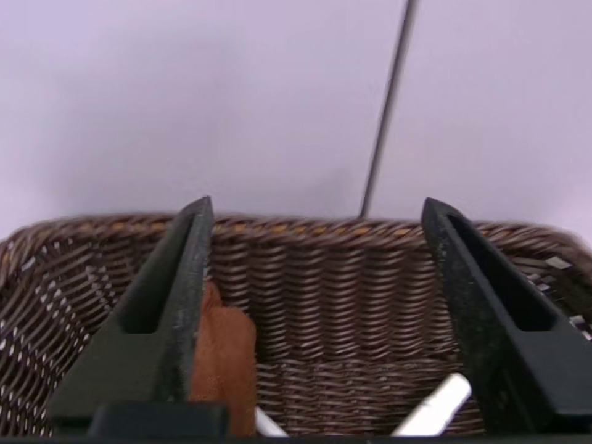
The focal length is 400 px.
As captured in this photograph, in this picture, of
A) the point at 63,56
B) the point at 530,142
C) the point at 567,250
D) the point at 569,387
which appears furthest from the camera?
the point at 567,250

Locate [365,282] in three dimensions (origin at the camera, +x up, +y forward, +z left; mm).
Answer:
(-34, 227, -39)

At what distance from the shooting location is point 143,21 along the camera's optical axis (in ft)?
0.459

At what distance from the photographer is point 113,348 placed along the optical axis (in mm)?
76

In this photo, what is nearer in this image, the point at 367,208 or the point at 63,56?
the point at 63,56

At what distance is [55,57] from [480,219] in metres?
0.214

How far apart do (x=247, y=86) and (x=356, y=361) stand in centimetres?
18.5

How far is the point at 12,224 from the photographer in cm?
20.9

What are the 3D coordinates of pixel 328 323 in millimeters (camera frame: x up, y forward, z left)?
(-62, 247, -20)

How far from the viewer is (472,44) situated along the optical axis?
0.495ft

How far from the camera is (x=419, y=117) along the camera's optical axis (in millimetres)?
172

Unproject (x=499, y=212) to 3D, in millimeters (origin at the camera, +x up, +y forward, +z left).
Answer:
(5, 215, -108)

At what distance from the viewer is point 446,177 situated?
0.196 metres

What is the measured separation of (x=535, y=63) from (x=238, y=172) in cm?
13.1

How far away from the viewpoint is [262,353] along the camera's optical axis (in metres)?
0.255

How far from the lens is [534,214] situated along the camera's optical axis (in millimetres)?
216

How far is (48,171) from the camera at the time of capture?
0.606 ft

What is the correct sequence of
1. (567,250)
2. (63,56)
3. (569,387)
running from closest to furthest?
(569,387) → (63,56) → (567,250)

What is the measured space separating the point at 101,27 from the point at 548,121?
0.186 metres

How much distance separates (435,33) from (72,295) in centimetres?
21.1

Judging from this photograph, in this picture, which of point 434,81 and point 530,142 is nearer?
point 434,81

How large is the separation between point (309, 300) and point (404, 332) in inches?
2.80

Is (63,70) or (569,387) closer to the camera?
(569,387)
